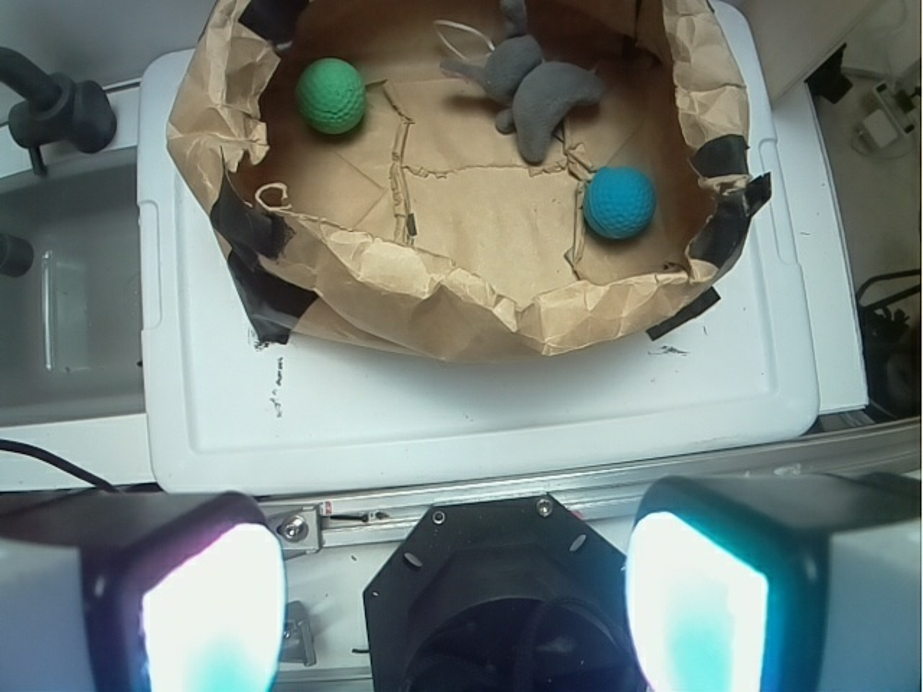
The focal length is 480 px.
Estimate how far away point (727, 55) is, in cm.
19.0
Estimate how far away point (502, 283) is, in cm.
28.9
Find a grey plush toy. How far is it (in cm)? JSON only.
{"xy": [537, 87], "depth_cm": 26.0}
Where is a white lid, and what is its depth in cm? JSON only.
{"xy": [476, 405], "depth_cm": 28.4}
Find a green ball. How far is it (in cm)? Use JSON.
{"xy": [333, 97], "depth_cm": 26.3}
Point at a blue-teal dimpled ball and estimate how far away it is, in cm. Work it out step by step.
Position in the image: (620, 202)
Edges: (619, 167), (619, 240)
Size in pixels = 240 − 167 = 73 px
Physical size ≈ 4.0 cm
Distance from the camera = focal length × physical size ÷ size in pixels = 480 × 4.0 ÷ 73 = 26.3 cm
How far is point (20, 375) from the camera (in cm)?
29.7
